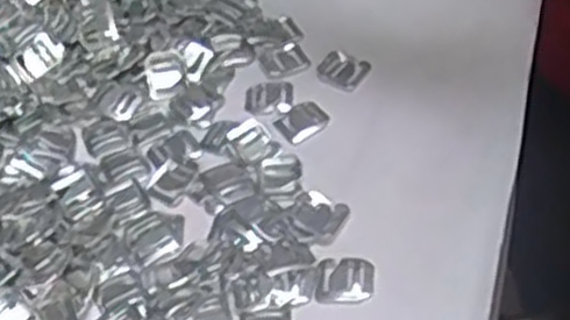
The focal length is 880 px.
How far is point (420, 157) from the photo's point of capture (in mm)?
589

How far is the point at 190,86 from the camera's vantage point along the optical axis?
2.163 feet

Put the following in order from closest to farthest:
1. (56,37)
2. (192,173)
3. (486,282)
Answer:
1. (486,282)
2. (192,173)
3. (56,37)

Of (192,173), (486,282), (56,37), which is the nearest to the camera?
(486,282)

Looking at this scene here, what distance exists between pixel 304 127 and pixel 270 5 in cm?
14.3

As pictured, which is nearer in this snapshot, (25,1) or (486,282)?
(486,282)

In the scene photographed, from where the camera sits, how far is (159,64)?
0.66 metres

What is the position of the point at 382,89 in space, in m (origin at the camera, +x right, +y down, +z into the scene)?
(0.071, -0.052, 0.643)

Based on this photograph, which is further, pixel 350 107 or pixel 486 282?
pixel 350 107

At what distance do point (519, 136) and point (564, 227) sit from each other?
47.1cm

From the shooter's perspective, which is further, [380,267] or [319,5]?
[319,5]

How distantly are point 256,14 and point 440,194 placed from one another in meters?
0.23

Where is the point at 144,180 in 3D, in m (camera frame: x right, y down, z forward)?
(-0.096, 0.014, 0.613)

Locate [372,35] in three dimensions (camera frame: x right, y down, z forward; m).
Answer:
(0.068, -0.097, 0.688)

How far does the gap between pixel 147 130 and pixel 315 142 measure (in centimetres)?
12.4

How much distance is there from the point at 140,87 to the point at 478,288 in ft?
0.96

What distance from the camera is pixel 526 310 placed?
131.0 centimetres

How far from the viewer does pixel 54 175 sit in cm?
61.7

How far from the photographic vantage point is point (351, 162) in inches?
23.39

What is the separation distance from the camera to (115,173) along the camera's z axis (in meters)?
0.61

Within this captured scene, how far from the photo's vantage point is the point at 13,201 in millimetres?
597

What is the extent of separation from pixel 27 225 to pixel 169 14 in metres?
0.21

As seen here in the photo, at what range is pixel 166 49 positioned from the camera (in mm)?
670
